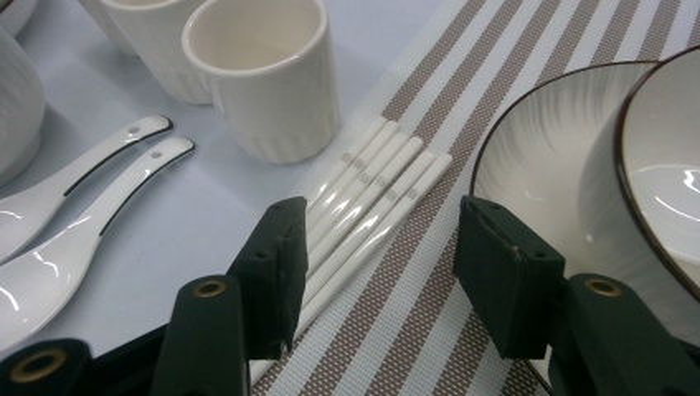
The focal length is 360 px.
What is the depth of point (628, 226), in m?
0.098
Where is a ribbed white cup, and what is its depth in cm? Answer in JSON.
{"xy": [263, 75], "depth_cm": 13.9}
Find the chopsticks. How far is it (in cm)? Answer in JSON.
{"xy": [380, 210], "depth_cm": 17.6}
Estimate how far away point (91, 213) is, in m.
0.178
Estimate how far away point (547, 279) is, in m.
0.069
